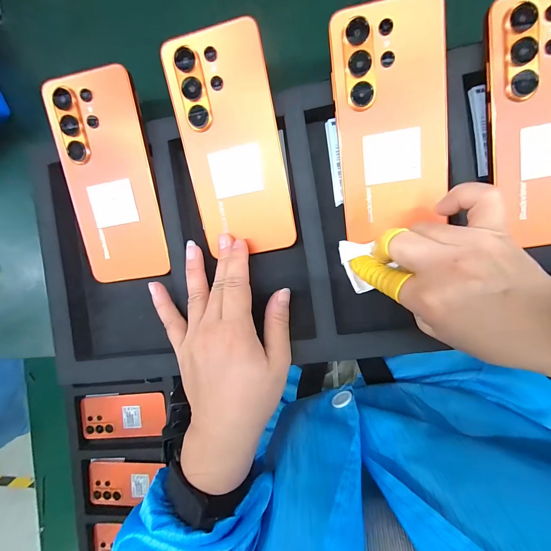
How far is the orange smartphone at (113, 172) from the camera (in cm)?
23.0
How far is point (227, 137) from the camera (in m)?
0.215
